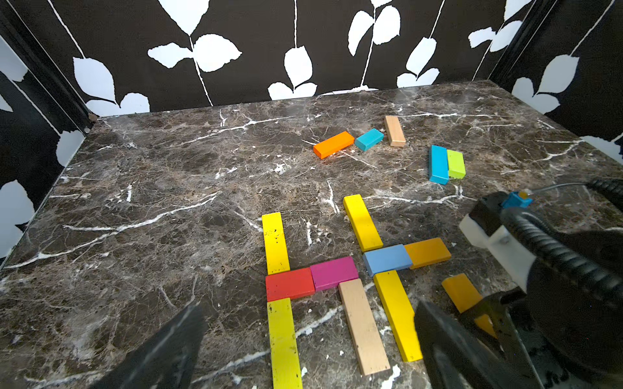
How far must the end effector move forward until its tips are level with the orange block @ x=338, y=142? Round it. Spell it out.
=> Thirty-nine centimetres
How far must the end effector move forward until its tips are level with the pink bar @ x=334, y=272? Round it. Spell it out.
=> Fifteen centimetres
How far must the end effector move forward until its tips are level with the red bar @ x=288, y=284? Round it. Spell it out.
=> Thirteen centimetres
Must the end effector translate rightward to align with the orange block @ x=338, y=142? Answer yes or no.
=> Yes
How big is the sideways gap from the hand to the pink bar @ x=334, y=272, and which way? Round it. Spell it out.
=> Four centimetres to the right
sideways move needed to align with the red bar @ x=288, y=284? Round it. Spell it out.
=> Two centimetres to the left
